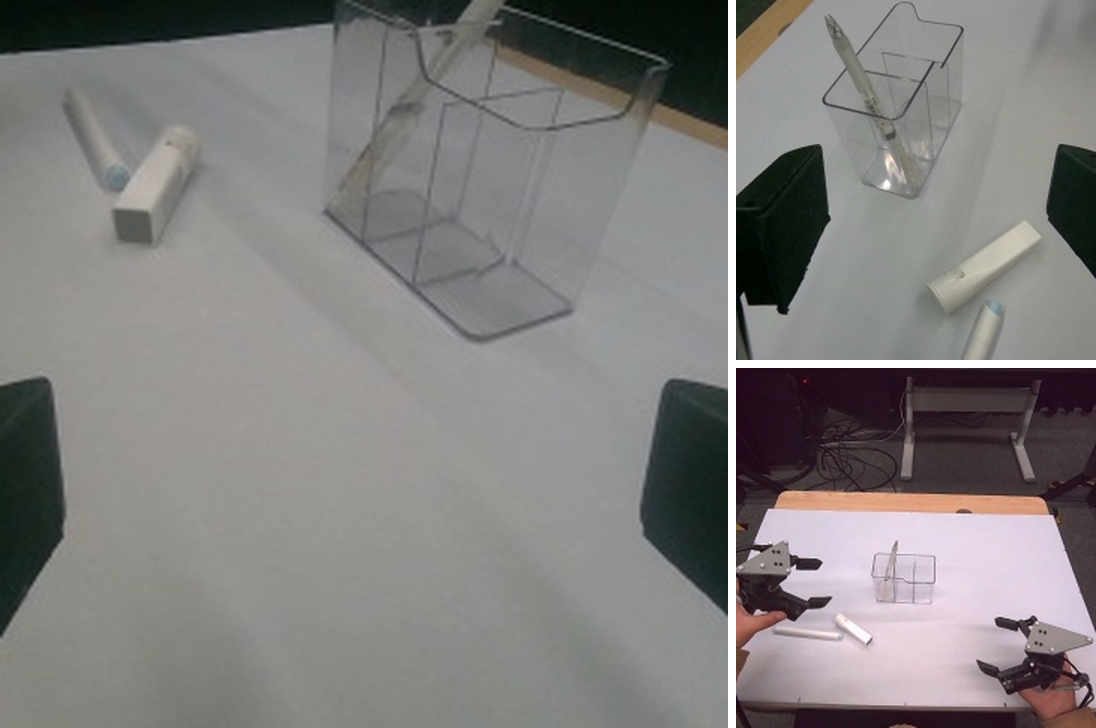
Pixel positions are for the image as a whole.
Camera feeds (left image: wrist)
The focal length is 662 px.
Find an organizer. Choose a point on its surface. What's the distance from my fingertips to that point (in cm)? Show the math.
Where the fingertips would meet: pixel (334, 401), depth ≈ 11.2 cm
Organizer: pixel (498, 168), depth ≈ 22.1 cm
Forward = object depth − fingertip depth = 22.1 − 11.2 = 10.9 cm
Right of the fingertips ≈ 6.4 cm
Down from the fingertips ≈ -7.2 cm
Straight-line distance = √(forward² + right² + down²) = √(10.9² + 6.4² + (-7.2)²) = 14.5 cm
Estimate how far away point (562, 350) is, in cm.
26.3
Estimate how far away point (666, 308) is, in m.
0.290
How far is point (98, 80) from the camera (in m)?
0.487
